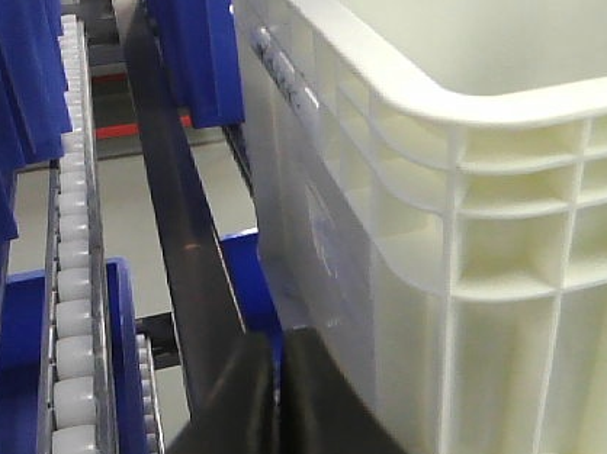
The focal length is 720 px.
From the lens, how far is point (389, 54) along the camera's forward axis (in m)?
0.189

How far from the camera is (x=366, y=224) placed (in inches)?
8.52

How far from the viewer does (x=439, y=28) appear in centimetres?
44.4

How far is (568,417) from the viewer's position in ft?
0.747

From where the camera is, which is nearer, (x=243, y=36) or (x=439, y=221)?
(x=439, y=221)

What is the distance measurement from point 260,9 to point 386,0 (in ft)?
0.474

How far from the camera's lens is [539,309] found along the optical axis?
196mm

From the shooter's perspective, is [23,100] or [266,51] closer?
[266,51]

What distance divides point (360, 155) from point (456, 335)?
0.058 meters

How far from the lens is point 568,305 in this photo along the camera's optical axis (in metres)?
0.195

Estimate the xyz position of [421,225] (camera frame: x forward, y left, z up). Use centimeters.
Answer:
(19.3, -3.1, 0.0)

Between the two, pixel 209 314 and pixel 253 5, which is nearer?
pixel 253 5

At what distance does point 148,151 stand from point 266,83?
0.266 metres

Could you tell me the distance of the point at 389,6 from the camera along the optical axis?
422 mm

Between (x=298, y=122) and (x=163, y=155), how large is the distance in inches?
11.86

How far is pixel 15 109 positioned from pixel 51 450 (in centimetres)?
28.0

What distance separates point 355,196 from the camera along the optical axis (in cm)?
22.4

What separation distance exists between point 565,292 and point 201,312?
0.804 ft

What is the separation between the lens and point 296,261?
0.381 m

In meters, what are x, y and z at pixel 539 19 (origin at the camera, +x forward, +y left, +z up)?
(0.462, -0.150, 0.133)

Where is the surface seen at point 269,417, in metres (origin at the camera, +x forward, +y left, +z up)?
(0.094, 0.004, -0.025)

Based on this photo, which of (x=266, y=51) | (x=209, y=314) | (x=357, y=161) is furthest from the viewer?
(x=209, y=314)

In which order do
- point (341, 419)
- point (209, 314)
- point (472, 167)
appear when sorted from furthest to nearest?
point (209, 314) → point (472, 167) → point (341, 419)
